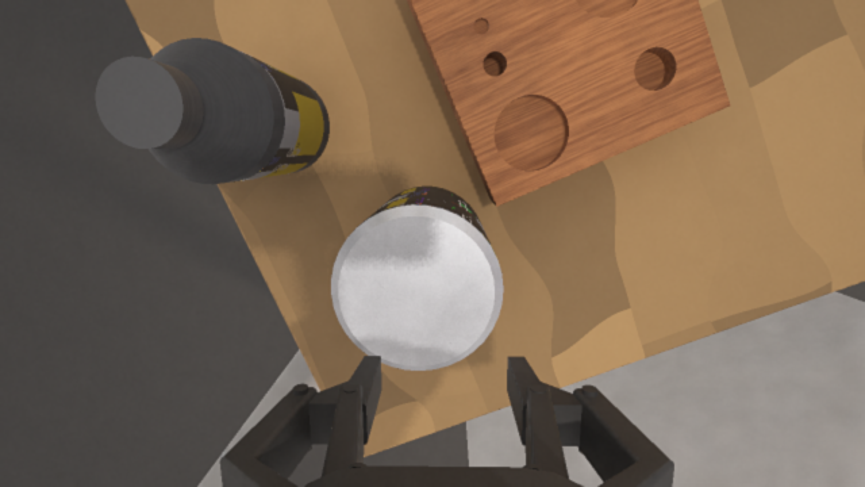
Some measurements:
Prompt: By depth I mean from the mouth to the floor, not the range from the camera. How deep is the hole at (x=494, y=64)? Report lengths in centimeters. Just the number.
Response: 1.8

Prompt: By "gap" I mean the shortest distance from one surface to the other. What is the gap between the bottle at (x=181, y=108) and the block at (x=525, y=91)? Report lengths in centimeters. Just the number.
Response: 7.1

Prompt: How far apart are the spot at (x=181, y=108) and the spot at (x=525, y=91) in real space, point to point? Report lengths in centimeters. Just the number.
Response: 16.3

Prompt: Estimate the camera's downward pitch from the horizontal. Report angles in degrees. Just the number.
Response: 78

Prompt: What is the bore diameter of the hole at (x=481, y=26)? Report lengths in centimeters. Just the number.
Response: 0.8

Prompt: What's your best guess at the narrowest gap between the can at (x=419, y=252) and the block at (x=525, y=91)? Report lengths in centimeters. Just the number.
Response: 1.2

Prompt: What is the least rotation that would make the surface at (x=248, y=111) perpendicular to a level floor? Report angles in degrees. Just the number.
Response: 32

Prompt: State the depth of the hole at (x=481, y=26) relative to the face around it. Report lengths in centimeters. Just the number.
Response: 0.3

